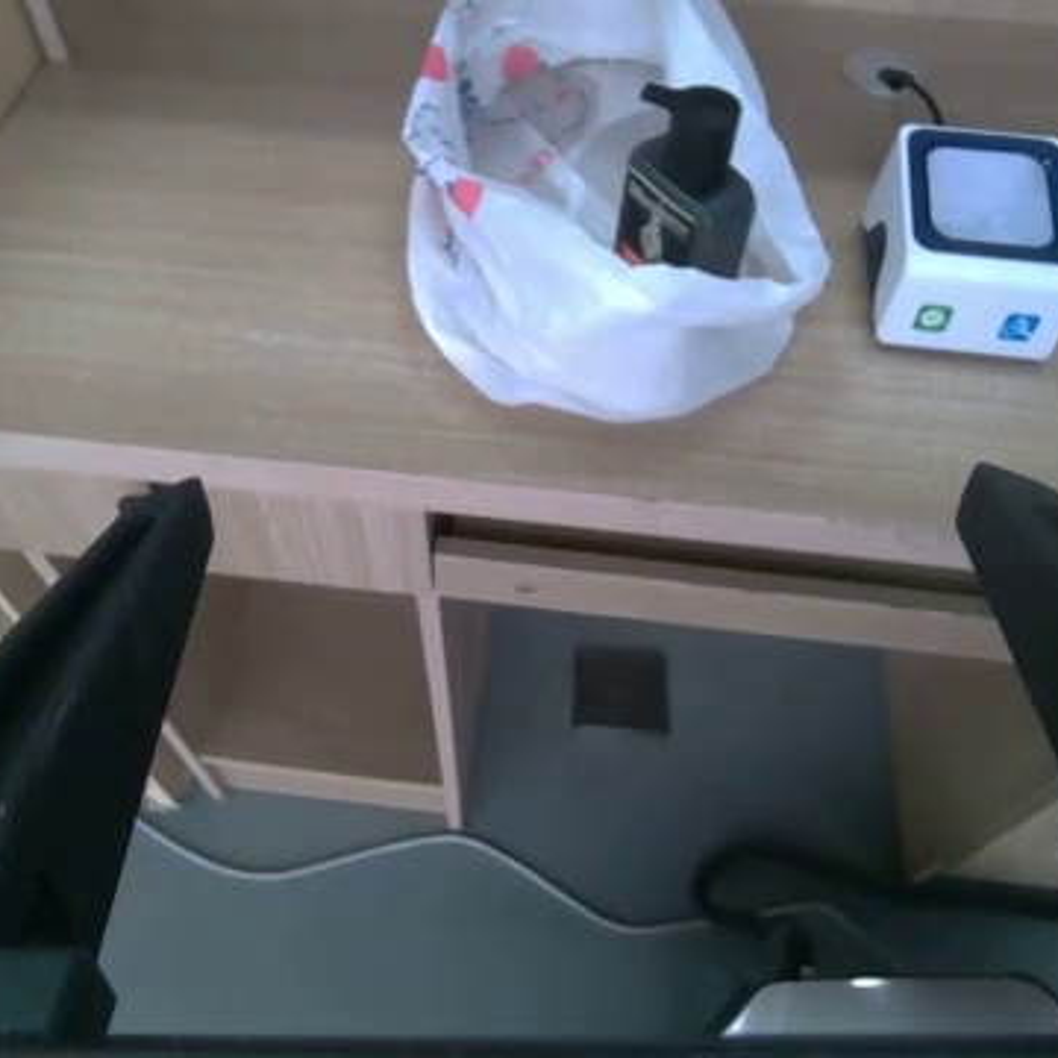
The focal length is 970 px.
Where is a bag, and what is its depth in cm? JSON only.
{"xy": [603, 339], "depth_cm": 43.1}
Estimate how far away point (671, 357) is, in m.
0.448
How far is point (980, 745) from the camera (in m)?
0.911
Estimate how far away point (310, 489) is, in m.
0.492
